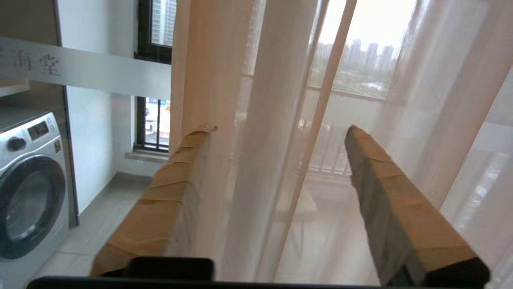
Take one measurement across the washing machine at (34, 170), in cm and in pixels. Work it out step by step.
True size: about 79.5 cm
Edge pixels: (34, 111), (34, 273)
Apparent size = 273 - 111 = 162 px
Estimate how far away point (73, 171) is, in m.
1.437
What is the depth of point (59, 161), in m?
1.295
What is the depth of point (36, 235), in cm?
121.3
